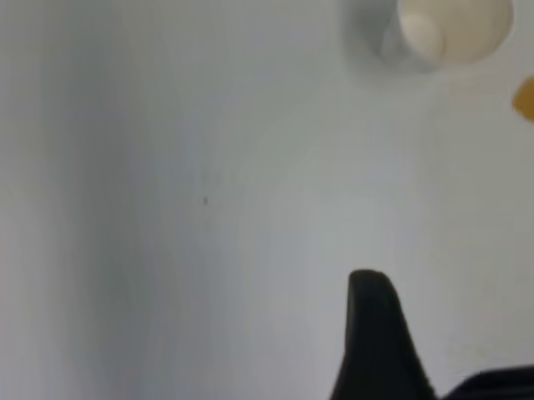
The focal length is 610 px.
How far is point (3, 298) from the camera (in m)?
0.551
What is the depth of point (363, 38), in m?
0.581
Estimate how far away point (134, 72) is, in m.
0.570
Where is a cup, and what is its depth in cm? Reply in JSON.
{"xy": [452, 19], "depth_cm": 56.9}
